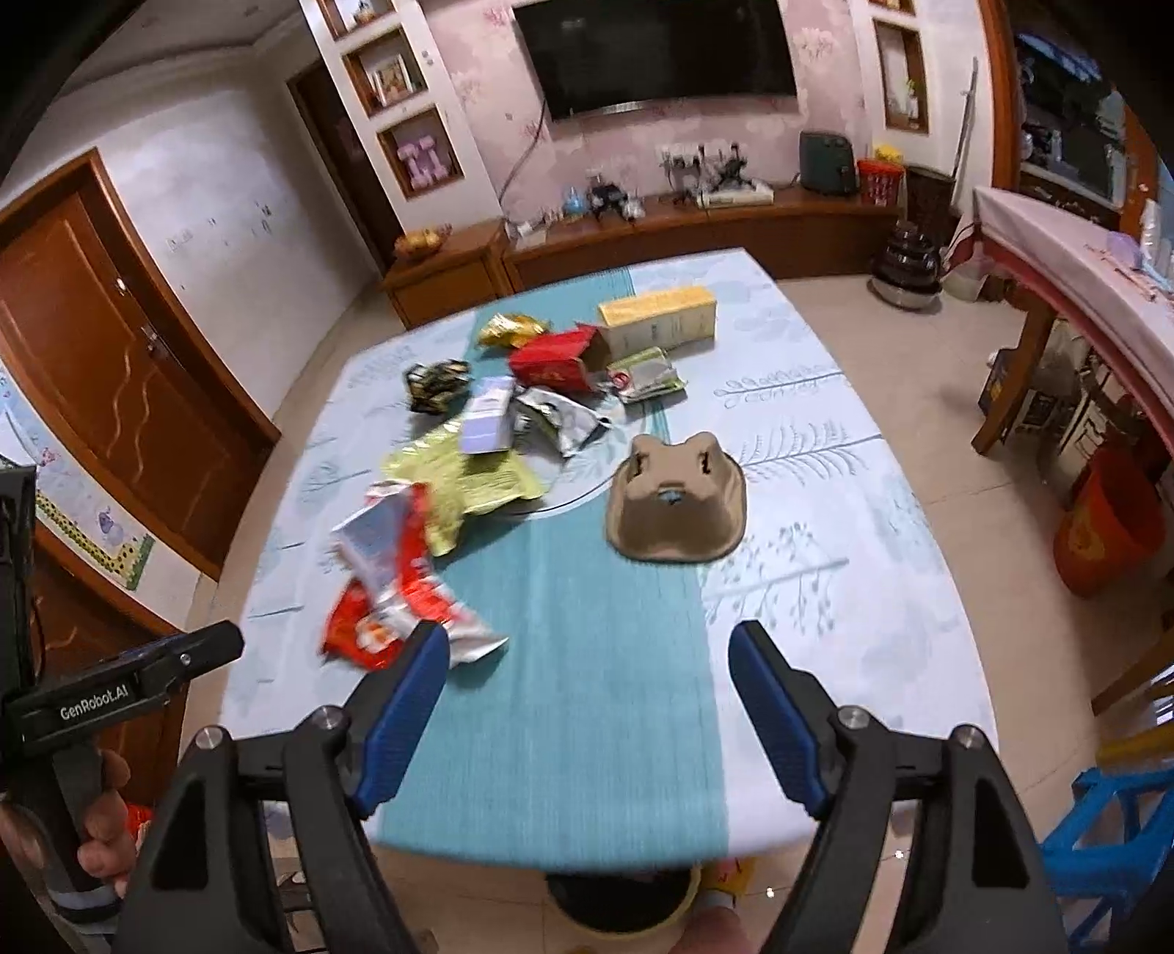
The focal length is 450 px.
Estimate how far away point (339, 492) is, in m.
0.44
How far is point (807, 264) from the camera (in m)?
1.55
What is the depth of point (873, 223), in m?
1.34
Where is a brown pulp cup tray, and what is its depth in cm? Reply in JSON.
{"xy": [676, 511], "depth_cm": 28.8}
